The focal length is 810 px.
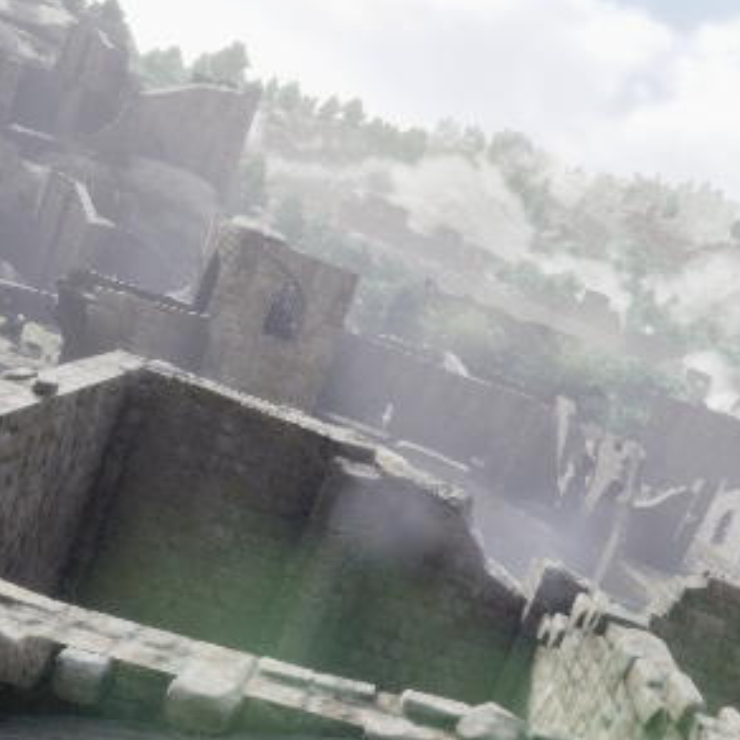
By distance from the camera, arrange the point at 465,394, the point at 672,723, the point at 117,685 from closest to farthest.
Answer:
1. the point at 117,685
2. the point at 672,723
3. the point at 465,394

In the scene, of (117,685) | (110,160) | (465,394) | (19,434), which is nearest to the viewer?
(117,685)

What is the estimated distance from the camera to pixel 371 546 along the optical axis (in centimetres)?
1592

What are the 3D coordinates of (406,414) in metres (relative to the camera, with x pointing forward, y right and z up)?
(54.88, 2.89, -3.22)

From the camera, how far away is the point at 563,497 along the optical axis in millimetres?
55352

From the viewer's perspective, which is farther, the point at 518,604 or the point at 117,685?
the point at 518,604

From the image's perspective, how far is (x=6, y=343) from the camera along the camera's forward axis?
43.1m

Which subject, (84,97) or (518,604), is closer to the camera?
(518,604)

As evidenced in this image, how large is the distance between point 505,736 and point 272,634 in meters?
10.4

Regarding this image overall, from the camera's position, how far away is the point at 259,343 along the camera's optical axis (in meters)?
40.3

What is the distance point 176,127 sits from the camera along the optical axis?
257 ft

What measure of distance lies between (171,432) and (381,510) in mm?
4251

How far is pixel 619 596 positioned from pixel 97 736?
44903 mm

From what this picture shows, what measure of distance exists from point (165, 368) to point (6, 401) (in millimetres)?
4713

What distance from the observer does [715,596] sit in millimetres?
15861

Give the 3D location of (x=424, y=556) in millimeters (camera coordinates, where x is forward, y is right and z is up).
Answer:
(16318, 1211, -3848)

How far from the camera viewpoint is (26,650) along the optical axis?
645 cm

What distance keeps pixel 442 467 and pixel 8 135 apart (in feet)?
145

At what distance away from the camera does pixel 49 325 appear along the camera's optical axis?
4986 centimetres

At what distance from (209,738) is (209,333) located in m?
33.7

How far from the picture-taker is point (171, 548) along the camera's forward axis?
54.1 feet

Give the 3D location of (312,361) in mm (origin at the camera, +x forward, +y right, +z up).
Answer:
(41627, -2460, 245)
